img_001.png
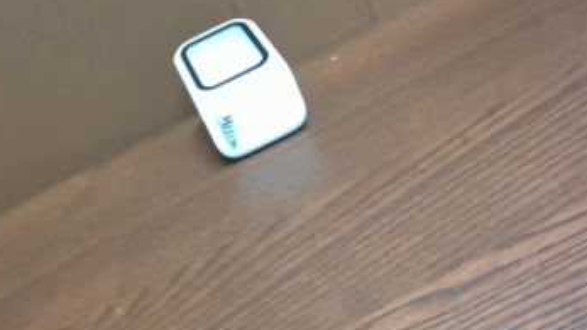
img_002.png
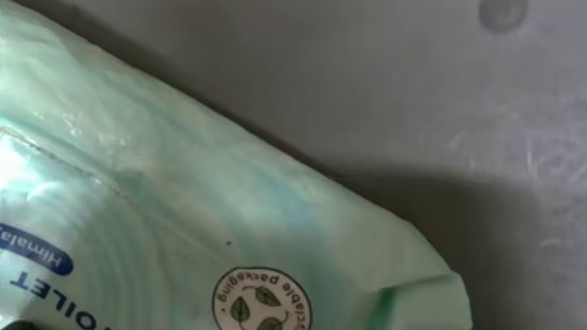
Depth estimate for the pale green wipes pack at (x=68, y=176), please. Approximately 8.2 centimetres.
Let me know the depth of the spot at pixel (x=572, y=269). Approximately 9.4 centimetres.
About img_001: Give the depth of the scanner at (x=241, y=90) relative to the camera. Approximately 48.2 centimetres.
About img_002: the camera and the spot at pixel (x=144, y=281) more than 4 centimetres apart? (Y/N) Y.
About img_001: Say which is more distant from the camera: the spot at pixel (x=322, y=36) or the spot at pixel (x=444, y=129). The spot at pixel (x=322, y=36).
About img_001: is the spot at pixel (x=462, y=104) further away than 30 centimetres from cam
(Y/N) Y.
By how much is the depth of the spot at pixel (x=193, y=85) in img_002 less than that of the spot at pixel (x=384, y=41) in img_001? 51.8 centimetres.
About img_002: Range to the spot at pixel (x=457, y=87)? Approximately 8.9 centimetres.
